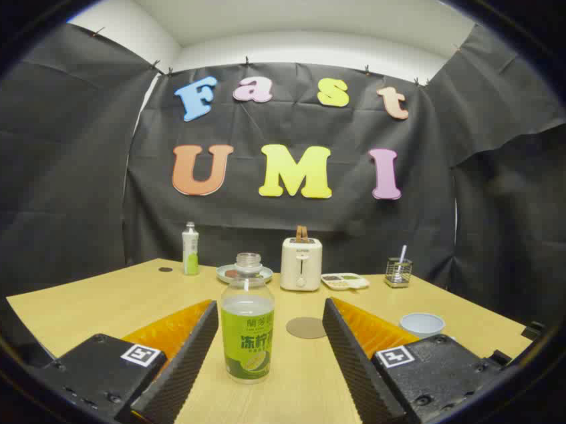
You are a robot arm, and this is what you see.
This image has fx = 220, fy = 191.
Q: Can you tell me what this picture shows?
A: A gripper's two fingers reach toward a green-labelled bottle on a table with a white toaster and some dishes, in front of a black backdrop with colourful letters spelling "Fast UMI".
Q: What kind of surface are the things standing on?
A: A light wood-coloured tabletop.
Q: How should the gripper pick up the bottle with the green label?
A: Grip it gently around the middle of its body and keep it upright so that nothing inside can spill.
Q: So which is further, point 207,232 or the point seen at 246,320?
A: Point 207,232 is deeper.
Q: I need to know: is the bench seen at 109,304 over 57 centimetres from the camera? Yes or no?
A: no
